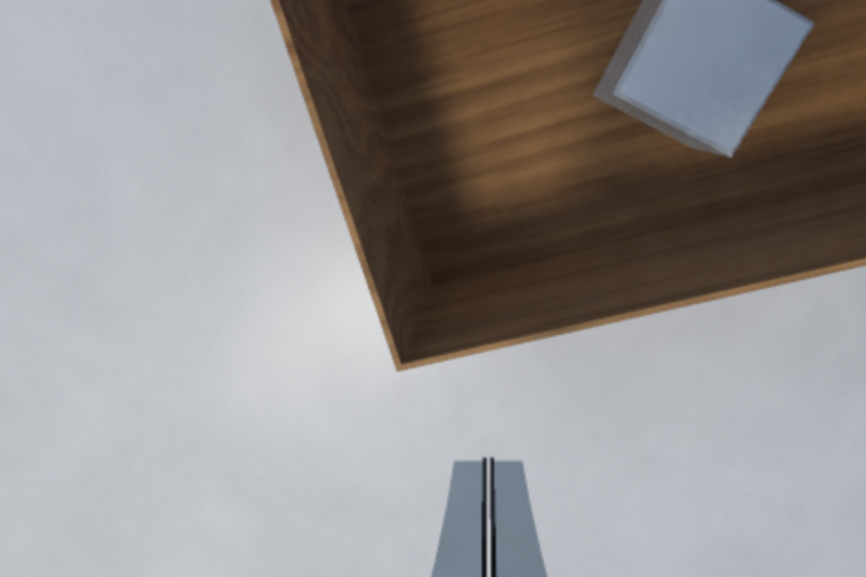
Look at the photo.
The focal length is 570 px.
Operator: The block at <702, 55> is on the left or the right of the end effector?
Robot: Right.
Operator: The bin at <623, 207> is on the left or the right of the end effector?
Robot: Right.
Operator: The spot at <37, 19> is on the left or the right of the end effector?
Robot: Left.
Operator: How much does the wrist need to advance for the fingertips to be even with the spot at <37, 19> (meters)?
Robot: 0.138 m.
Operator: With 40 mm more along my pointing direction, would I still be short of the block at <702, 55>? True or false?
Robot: True.
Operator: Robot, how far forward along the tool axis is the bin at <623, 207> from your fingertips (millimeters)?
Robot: 131 mm.
